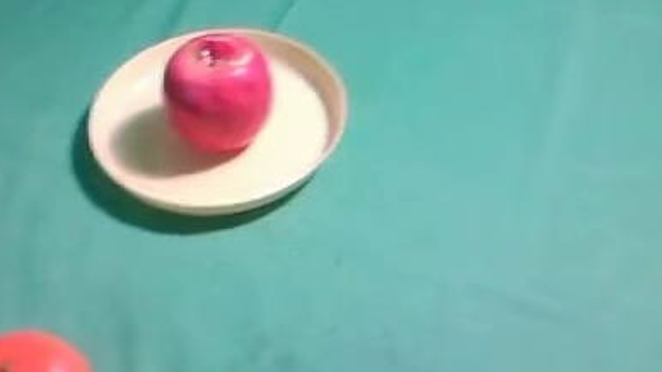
Question: teleop here, will the magenta-red apple at (219, 91) fit between the pads at 200 millimetres open?
A) Yes
B) No
Answer: A

Question: What's the depth to the pale yellow plate at (296, 145)?
A) 299 millimetres
B) 614 millimetres
Answer: B

Question: From this vantage point, how far off is the magenta-red apple at (219, 91)?
A) 343 millimetres
B) 549 millimetres
C) 880 millimetres
D) 1409 millimetres
Answer: B

